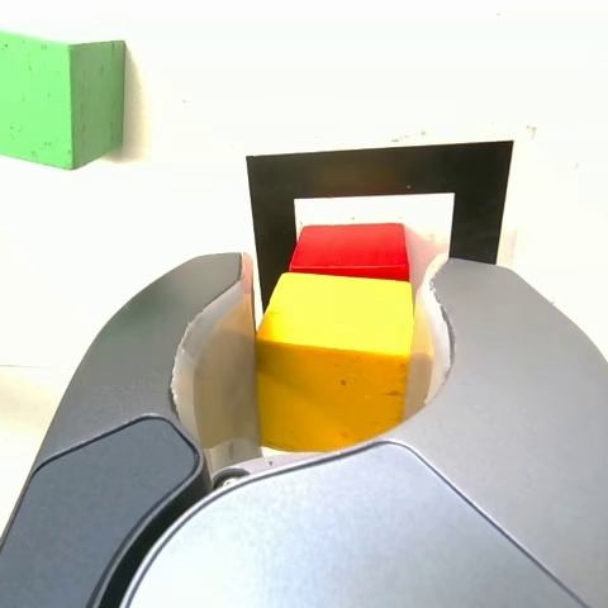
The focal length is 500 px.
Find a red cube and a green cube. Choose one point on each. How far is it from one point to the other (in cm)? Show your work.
Red cube: at (352, 250), depth ~ 17.8 cm
Green cube: at (43, 98), depth ~ 15.9 cm
Offset in the image plane ~ 11.4 cm
Depth offset = 17.8 - 15.9 = 1.9 cm
Total distance = sqrt(offset in the image plane**2 + depth offset**2) = sqrt(11.4**2 + 1.9**2) = 11.6 cm
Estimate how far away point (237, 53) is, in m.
0.18
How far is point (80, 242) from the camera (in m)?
0.23
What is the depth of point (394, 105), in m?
0.18
